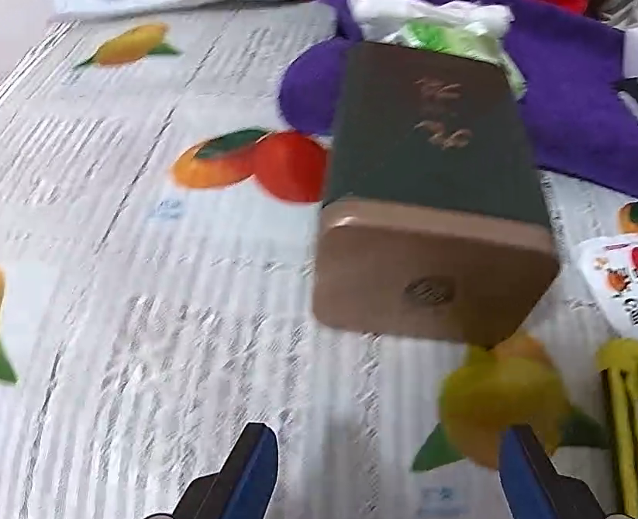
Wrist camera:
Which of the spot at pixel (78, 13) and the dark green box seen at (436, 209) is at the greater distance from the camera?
spot at pixel (78, 13)
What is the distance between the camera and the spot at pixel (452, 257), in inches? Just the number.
5.7
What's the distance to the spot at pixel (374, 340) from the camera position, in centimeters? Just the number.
18.2
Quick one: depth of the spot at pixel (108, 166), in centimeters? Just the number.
23.7
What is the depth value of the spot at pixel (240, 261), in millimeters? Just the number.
202
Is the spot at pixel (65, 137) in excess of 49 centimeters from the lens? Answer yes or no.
No.
